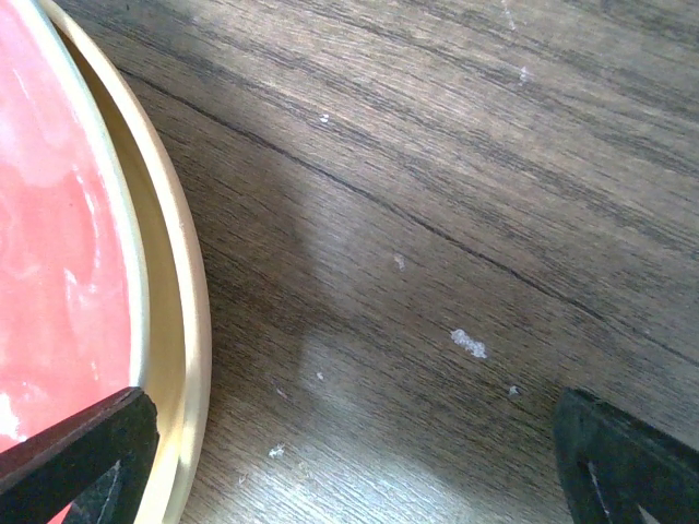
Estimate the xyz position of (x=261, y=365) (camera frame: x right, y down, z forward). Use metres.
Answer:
(-0.023, 0.028, 0.117)

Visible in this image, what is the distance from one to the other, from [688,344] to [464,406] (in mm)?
50

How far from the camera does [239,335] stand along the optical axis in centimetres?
11.8

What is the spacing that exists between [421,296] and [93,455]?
0.074m

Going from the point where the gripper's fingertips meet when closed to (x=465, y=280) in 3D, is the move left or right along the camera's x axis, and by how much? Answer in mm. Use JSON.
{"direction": "right", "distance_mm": 27}

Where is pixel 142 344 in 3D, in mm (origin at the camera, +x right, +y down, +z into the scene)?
(-44, 18, 91)

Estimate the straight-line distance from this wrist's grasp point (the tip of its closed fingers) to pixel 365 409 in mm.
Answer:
15

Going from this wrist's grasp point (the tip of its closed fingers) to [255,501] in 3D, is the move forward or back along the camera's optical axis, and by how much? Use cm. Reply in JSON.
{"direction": "forward", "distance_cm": 2.4}

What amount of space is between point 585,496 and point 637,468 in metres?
0.019

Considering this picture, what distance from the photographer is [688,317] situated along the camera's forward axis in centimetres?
9.0

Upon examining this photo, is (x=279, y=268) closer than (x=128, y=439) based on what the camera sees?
No

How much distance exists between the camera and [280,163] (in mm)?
112

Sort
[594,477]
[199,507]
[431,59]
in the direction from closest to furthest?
[594,477]
[431,59]
[199,507]

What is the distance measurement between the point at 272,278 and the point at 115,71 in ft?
0.194

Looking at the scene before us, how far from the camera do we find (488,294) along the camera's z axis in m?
0.100

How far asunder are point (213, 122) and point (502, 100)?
0.075 meters

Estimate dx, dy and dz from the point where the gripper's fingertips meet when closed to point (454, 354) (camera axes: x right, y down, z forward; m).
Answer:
(0.024, -0.012, 0.008)

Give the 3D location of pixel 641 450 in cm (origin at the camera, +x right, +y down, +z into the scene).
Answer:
(4.6, 3.0, 6.6)

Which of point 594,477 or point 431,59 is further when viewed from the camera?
point 431,59

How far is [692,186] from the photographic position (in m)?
0.089

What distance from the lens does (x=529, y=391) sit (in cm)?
9.9

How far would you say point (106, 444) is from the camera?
3.00 inches

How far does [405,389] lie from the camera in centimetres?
10.7

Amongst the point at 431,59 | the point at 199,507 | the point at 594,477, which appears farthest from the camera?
the point at 199,507

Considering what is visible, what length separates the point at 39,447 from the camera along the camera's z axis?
0.213ft

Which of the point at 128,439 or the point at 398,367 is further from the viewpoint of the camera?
the point at 398,367
